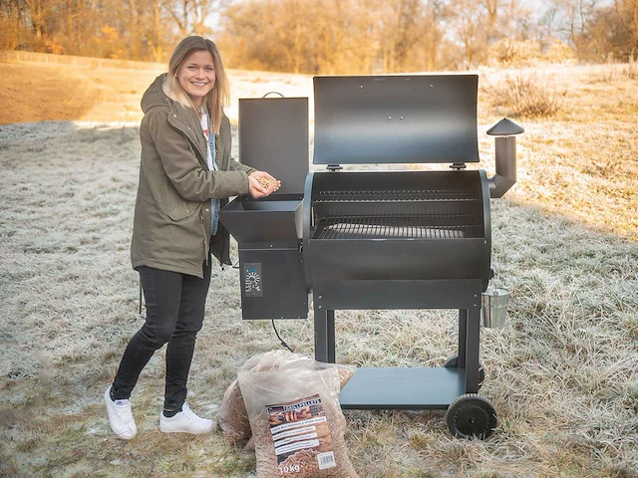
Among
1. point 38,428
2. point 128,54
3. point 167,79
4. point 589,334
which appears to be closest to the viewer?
point 167,79

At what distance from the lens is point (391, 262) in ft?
8.95

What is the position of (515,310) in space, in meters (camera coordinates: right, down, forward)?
(1.18, 0.43, 4.12)

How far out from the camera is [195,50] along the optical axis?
2.57 metres

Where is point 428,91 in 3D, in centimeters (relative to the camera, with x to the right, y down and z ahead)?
(46, -63, 292)

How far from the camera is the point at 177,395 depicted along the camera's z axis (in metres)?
2.95

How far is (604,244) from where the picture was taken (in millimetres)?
4703

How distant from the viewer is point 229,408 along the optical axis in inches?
115

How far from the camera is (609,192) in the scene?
5184 millimetres

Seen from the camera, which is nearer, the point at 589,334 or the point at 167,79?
the point at 167,79

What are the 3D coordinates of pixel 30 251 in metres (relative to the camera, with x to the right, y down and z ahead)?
(-2.12, 0.09, 5.05)

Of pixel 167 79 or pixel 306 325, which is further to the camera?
pixel 306 325

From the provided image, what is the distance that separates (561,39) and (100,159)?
4.17 metres

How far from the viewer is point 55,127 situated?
526cm

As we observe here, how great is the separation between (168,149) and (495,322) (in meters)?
1.49

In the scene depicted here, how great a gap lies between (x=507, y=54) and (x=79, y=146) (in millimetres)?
3805

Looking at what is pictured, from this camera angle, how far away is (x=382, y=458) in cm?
277

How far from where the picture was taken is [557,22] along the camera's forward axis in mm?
5637

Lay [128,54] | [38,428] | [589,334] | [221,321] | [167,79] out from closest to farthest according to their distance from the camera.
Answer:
[167,79] < [38,428] < [589,334] < [221,321] < [128,54]

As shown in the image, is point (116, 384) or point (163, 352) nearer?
point (116, 384)

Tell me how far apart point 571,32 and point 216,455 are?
450cm

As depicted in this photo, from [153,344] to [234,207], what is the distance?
2.19ft

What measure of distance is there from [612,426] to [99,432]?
223cm
